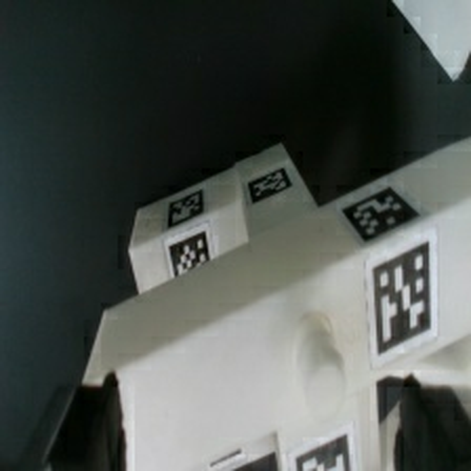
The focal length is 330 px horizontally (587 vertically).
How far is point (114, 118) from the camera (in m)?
0.189
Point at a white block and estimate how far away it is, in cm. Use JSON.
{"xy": [291, 198], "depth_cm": 15.5}
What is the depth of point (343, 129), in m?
0.204
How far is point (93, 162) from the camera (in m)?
0.193
